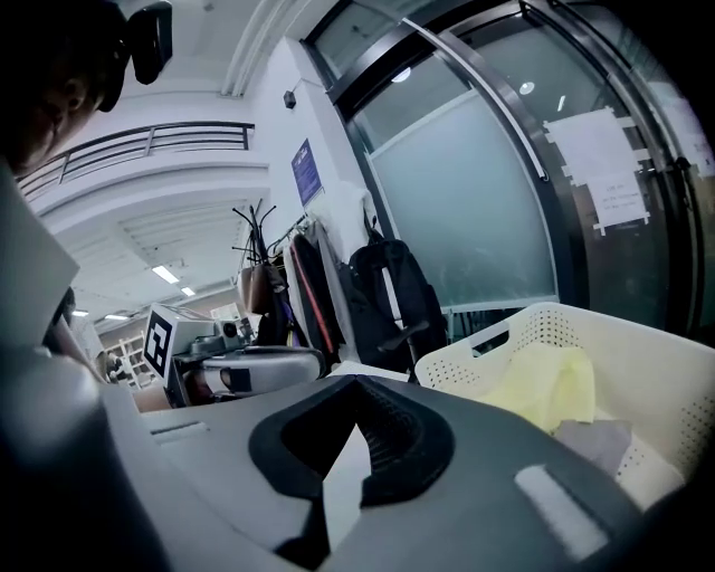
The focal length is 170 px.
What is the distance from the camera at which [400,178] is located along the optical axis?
1020 millimetres

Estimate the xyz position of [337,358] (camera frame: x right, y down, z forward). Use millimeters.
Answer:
(-105, 357, 855)

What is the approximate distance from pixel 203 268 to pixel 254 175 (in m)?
3.255

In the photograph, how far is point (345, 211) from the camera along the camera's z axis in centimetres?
75.7

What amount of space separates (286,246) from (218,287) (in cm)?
480.6

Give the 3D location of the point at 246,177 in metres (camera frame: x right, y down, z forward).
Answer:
(-1.237, -1.260, 1.469)

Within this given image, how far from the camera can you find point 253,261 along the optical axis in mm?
967

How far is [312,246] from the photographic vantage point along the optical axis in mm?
886

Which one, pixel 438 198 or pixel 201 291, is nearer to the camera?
pixel 438 198

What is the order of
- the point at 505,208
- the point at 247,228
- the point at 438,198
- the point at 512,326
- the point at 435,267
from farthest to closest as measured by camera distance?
the point at 247,228, the point at 435,267, the point at 438,198, the point at 505,208, the point at 512,326

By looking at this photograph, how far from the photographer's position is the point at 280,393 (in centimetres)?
7.2

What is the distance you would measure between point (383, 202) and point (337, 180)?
381 mm

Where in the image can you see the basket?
(626, 336)

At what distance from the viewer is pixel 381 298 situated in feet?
2.061

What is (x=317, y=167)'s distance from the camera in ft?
3.295

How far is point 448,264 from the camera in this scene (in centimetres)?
97.9

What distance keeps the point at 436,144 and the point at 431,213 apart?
1.454ft

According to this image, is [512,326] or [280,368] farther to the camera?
[512,326]
